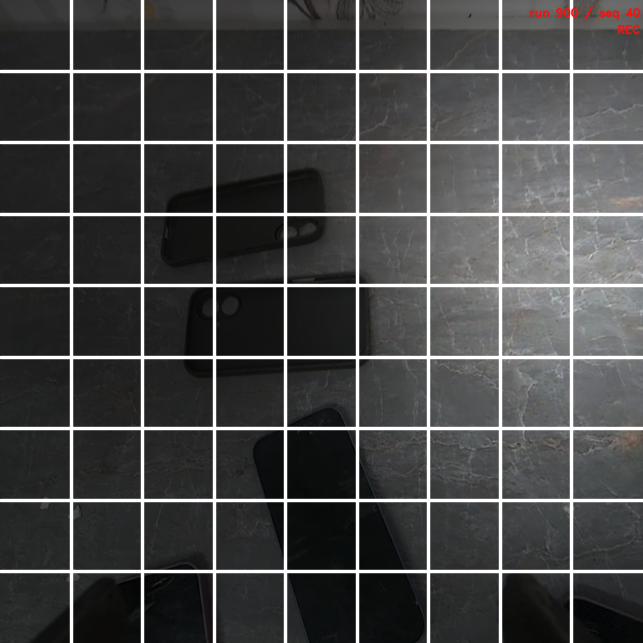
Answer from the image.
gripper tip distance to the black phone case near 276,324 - 27.6 cm.
